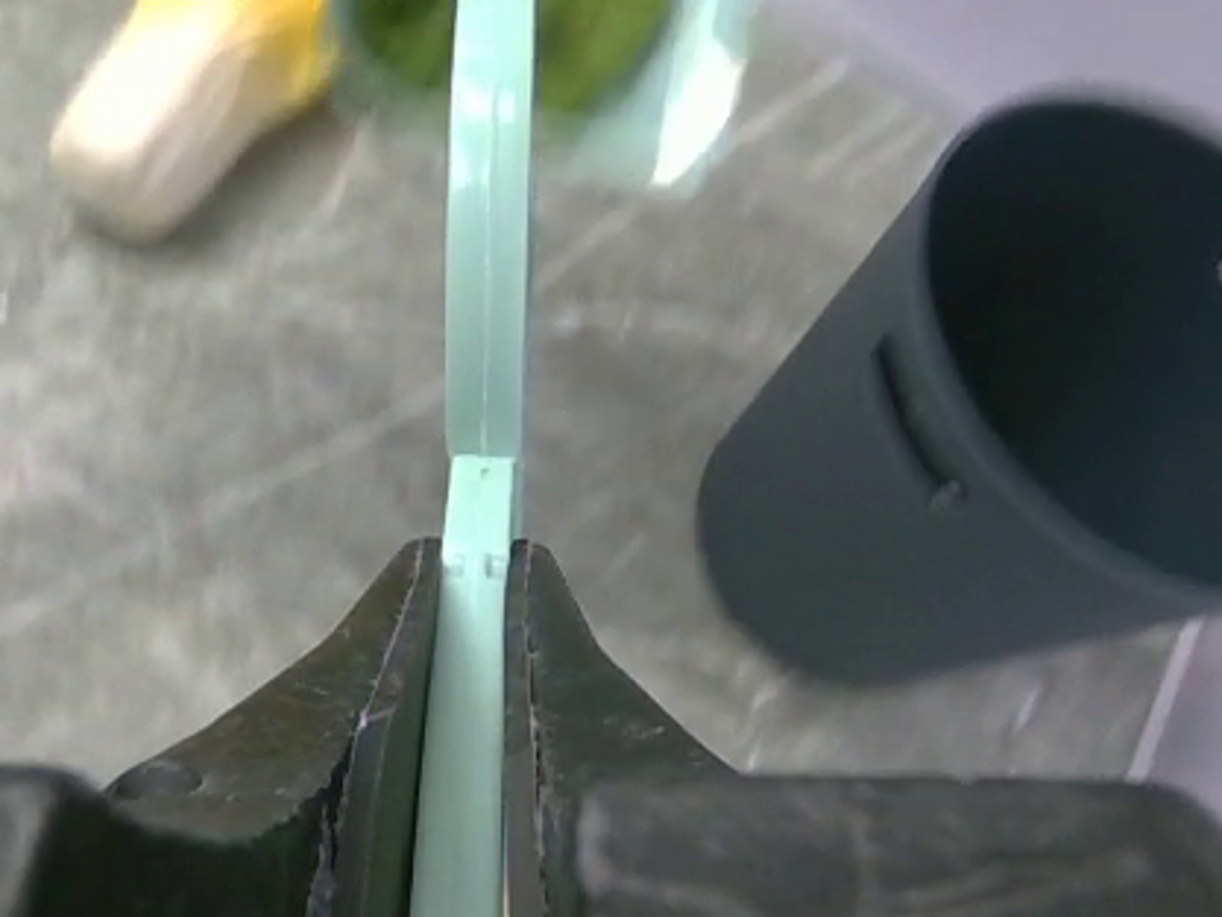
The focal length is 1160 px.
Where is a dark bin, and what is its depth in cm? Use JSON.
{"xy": [1053, 432], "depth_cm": 52.5}
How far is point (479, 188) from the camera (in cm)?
13.8
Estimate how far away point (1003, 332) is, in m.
0.530
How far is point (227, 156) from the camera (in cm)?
57.4
